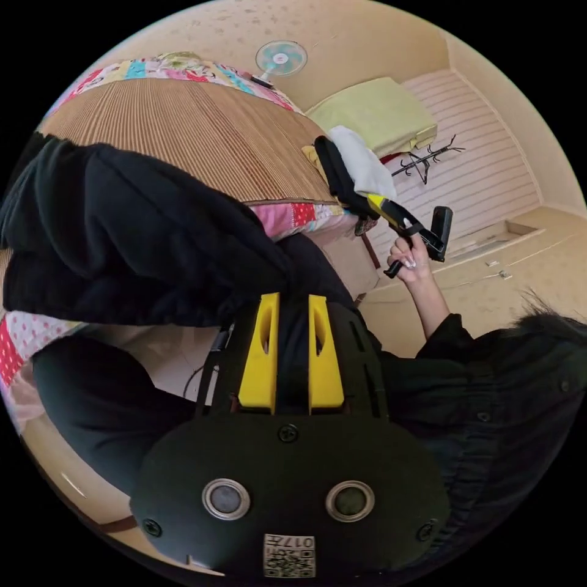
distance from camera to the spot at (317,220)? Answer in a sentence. The distance between the lens and the spot at (317,220) is 18.8 inches.
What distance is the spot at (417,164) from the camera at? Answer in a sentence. The range from the camera to the spot at (417,164) is 56.7 inches.
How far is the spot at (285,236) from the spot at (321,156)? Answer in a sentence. The 3D distance between the spot at (285,236) and the spot at (321,156) comes to 18.6 inches.
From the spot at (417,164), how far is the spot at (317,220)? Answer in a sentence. Measured in 3D, the distance from the spot at (417,164) to the spot at (317,220) is 90.2 inches.
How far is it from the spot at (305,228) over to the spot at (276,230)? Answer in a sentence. The Euclidean distance from the spot at (305,228) to the spot at (276,230) measures 4.8 inches.
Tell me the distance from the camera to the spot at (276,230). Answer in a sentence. Looking through the camera, the spot at (276,230) is about 14.1 inches away.
